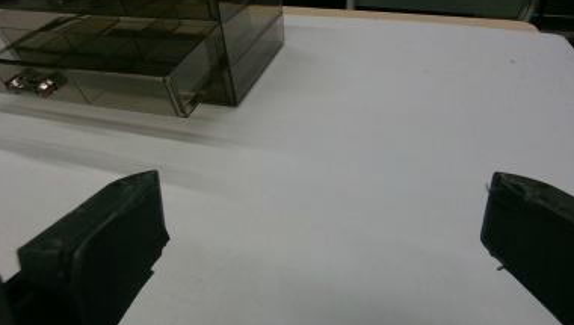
Of the spot at <408, 102> and the spot at <346, 287>, which lies nearer to the camera? Use a full sentence.
Comparing the spot at <408, 102> with the spot at <346, 287>, the nearer to the camera is the spot at <346, 287>.
From where the camera stands, is the spot at <343, 118> or the spot at <343, 32> closer? Use a full sentence.
The spot at <343, 118> and the spot at <343, 32> differ in depth, and the closer of them is the spot at <343, 118>.
how much deeper in the frame is the spot at <316, 29> than the spot at <488, 295>
Use a full sentence.
Along the optical axis, the spot at <316, 29> lies beyond the spot at <488, 295> by 24.3 centimetres.
